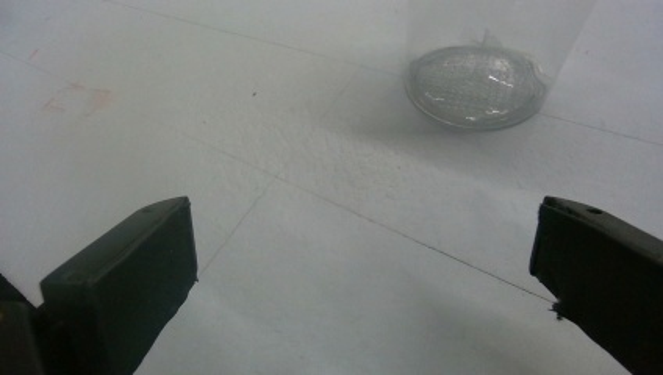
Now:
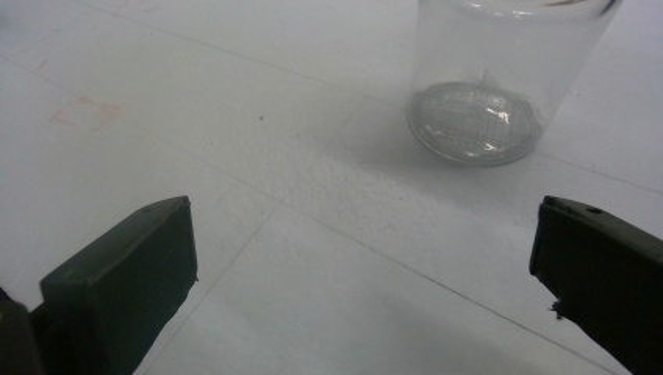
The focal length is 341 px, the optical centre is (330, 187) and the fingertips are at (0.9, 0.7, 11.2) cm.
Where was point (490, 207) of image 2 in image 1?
[493, 171]
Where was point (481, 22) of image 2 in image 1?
out of view
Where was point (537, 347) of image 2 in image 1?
[542, 311]
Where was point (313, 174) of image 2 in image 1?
[308, 147]
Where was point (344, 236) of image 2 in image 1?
[342, 208]
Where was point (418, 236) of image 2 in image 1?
[418, 205]
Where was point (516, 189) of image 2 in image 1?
[521, 152]
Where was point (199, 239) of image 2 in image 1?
[196, 226]
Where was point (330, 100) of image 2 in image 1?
[324, 72]
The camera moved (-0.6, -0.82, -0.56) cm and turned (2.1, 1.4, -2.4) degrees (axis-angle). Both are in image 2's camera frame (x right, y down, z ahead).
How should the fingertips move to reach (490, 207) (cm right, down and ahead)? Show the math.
Match in image 1: (493, 171)
Lens distortion: small
With the camera's turn undone = (493, 171) rotated by (-2.1, -1.4, 2.4) degrees = (483, 190)
Disparity in y = 190 - 207 = -17 px
Pixels from centre = 190 - 187 = 3 px
Depth = (focal length × move down - pixels from centre × move ahead) / disparity = (341 × (-0.82) - 3 × (-0.56)) / (-17) = (-279.62 - (-1.68)) / (-17) = -277.94 / (-17) = 16.3 cm
Right of the camera = (x - centre x) × depth / focal length = (490 - 330) × 16.3 / 341 = 7.6 cm
Down from the camera = (y - centre y) × depth / focal length = (207 - 187) × 16.3 / 341 = 1.0 cm
From the fingertips = (right, down, depth) - fingertips = (7.6, 1.0, 16.3) - (0.9, 0.7, 11.2) = (6.7, 0.3, 5.1) cm
If I closed now, would that point be between the fingertips? no
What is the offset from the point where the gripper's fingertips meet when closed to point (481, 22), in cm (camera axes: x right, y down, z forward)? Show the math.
Match in image 1: out of view, so can't triangulate
Depth ≈ 14.4 cm
Right of the camera = (x - centre x) × depth / focal length = (481 - 330) × 14.4 / 341 = 6.4 cm
Down from the camera = (y - centre y) × depth / focal length = (22 - 187) × 14.4 / 341 = -7.0 cm
From the fingertips = (right, down, depth) - fingertips = (6.4, -7.0, 14.4) - (0.9, 0.7, 11.2) = (5.5, -7.7, 3.2) cm
If I closed now, would that point be between the fingertips? no
